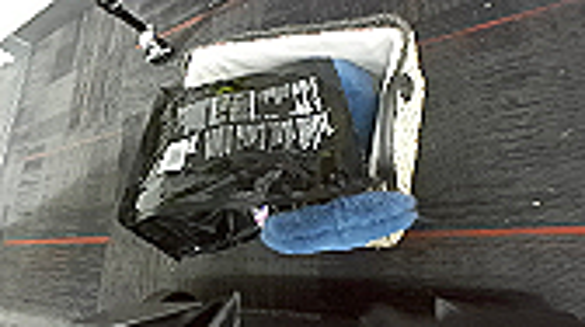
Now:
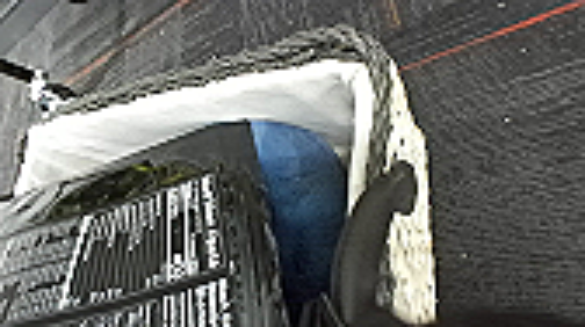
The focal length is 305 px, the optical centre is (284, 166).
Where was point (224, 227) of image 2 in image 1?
[324, 97]
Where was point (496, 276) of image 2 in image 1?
[449, 154]
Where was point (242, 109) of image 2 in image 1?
[328, 50]
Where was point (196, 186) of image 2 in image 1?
[307, 82]
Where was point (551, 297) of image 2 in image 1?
[474, 162]
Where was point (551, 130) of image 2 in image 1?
[488, 82]
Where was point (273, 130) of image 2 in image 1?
[346, 64]
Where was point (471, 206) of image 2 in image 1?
[442, 121]
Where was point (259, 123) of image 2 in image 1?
[336, 59]
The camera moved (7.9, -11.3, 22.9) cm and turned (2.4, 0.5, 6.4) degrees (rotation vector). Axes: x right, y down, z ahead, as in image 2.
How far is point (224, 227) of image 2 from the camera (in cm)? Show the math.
Same point in image 1: (324, 97)
Lens distortion: small
With the camera's turn undone = (324, 97) rotated by (-2.4, -0.5, -6.4) degrees = (314, 107)
Parallax in y = 107 - 227 = -120 px
Pixels from centre = 107 - 166 = -59 px
Depth = (focal length * move down - pixels from centre * move ahead) / parallax = (305 * (-11.3) - (-59) * 22.9) / (-120) = (-3446.5 - (-1351.1)) / (-120) = -2095.4 / (-120) = 17.5 cm
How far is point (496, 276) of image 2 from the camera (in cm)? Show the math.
Same point in image 1: (449, 154)
Lens distortion: small
With the camera's turn undone = (449, 154) rotated by (-2.4, -0.5, -6.4) degrees = (444, 149)
Parallax in y = 149 - 276 = -127 px
Pixels from centre = 149 - 166 = -17 px
Depth = (focal length * move down - pixels from centre * move ahead) / parallax = (305 * (-11.3) - (-17) * 22.9) / (-127) = (-3446.5 - (-389.3)) / (-127) = -3057.2 / (-127) = 24.1 cm
